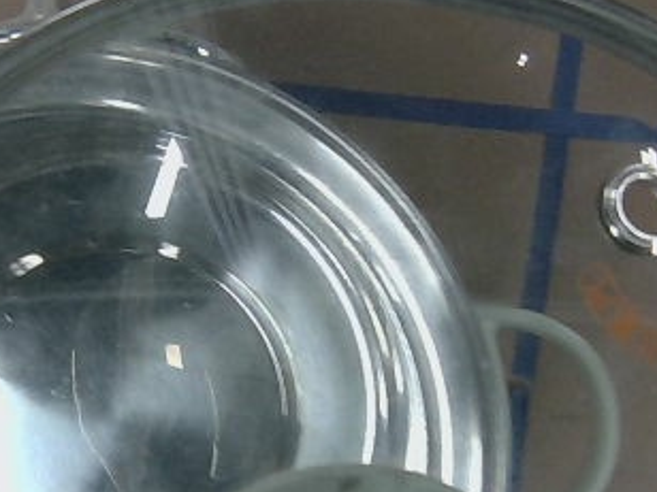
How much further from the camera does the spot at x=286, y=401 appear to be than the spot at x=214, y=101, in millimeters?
65
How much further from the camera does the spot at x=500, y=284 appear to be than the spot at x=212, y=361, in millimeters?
108
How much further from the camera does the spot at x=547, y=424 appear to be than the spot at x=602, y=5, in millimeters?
214
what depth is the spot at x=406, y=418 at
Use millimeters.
296
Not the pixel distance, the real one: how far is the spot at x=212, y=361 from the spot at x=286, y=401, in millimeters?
27
